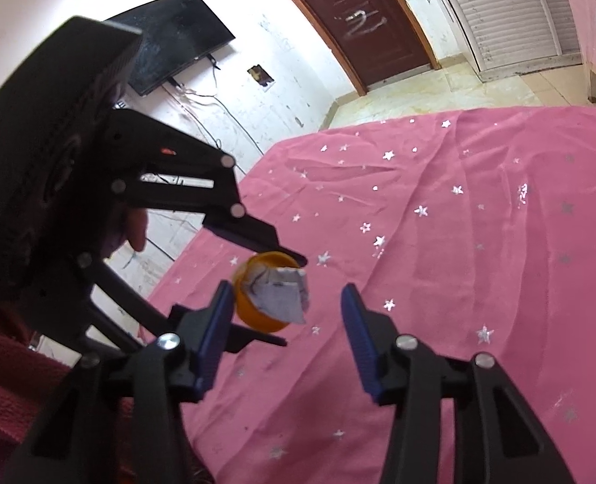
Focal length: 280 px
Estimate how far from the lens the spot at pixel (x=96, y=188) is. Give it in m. Approximately 0.10m.
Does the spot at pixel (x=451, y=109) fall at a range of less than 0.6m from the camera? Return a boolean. False
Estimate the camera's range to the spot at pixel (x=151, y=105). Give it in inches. Approximately 45in.
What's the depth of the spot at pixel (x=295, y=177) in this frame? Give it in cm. Approximately 36cm.
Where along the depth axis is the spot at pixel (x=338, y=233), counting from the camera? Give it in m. Approximately 0.24m.
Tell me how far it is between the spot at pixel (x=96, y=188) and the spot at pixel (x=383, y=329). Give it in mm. Approximately 135mm.
